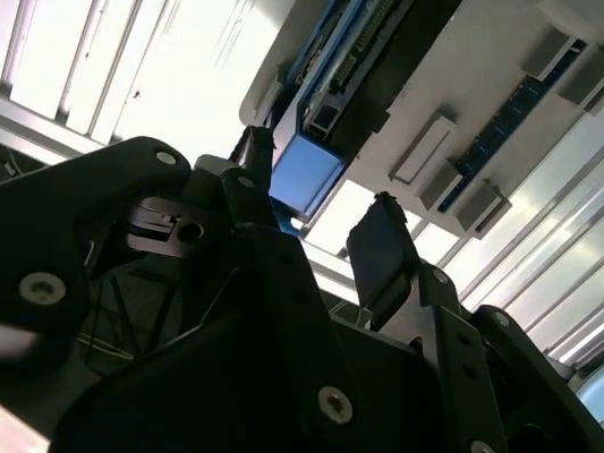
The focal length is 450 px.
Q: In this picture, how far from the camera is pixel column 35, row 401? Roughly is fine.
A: 2 in.
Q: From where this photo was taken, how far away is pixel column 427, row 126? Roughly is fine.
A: 12 in.
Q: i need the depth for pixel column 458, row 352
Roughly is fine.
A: 4 in.
